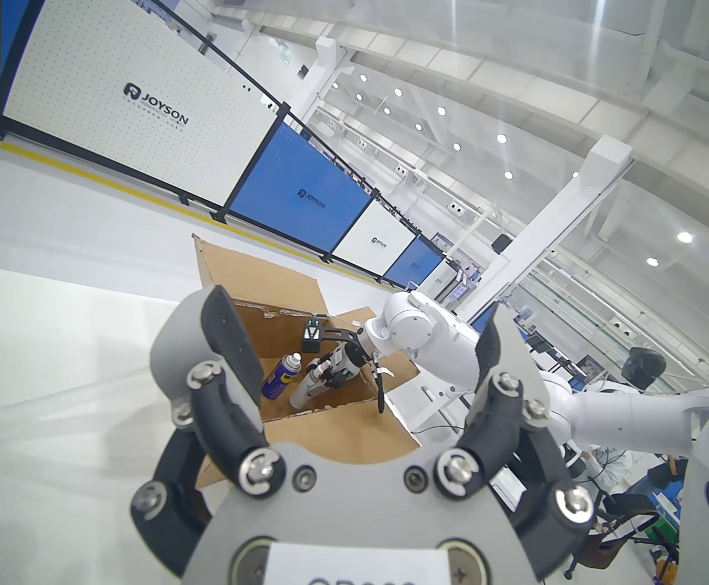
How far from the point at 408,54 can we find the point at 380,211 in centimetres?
852.4

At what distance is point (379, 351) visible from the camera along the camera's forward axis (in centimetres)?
49.2

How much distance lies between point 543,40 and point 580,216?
4.930 metres

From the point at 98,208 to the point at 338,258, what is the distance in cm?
271.3

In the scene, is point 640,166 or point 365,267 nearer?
point 365,267

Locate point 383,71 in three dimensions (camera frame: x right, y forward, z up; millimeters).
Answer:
(793, 9439, 8166)

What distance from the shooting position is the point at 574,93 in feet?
21.837

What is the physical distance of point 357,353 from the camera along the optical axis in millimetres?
502

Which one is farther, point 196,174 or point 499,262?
point 499,262

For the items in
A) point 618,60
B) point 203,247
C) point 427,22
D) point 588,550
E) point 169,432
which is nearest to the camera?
point 169,432

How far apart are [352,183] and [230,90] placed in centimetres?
153.7

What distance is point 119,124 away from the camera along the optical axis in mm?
1665

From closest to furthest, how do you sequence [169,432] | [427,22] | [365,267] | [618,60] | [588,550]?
[169,432] < [588,550] < [365,267] < [618,60] < [427,22]

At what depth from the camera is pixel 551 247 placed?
7.146 meters

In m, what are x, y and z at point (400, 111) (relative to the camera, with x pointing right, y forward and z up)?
(1.448, 9.659, 6.753)

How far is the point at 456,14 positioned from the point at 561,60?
332.4 centimetres

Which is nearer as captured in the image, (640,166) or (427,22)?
(640,166)

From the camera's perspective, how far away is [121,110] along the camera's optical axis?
1625 millimetres

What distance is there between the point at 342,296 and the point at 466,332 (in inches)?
109.27

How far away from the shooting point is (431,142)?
32.043 feet

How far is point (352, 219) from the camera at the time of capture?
3.509 meters

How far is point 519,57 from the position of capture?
7.112 m

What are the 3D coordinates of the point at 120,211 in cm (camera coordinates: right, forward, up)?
(-157.7, 164.4, 52.8)
